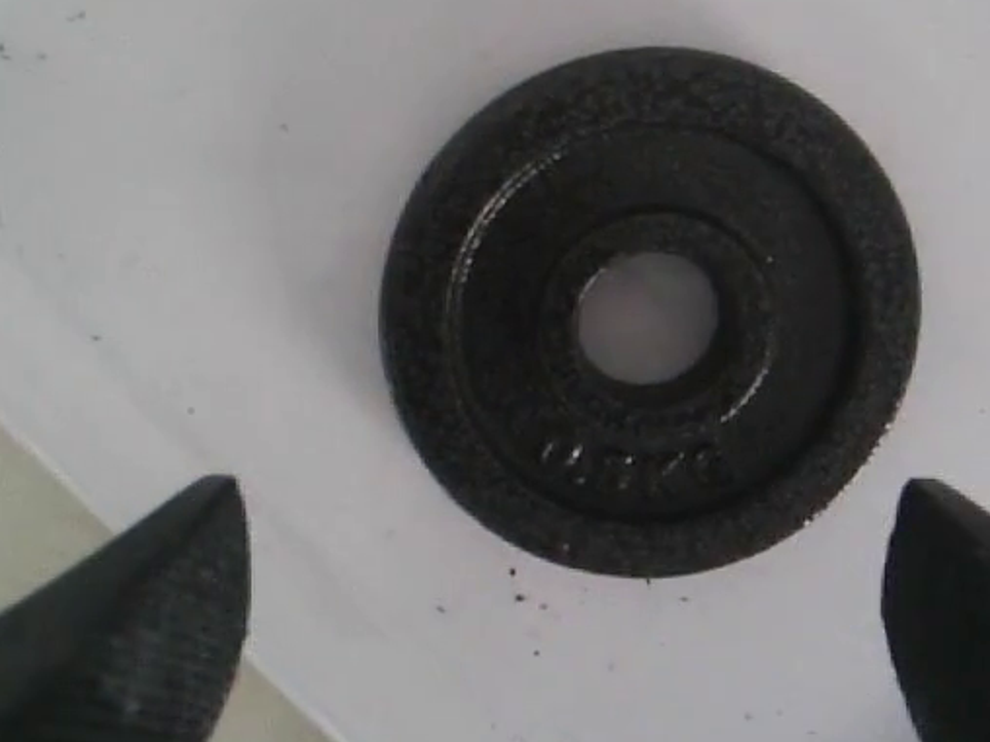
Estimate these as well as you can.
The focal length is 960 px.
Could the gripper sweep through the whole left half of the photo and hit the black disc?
no
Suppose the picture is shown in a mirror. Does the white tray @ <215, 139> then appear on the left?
no
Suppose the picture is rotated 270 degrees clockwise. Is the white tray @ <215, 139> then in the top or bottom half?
bottom
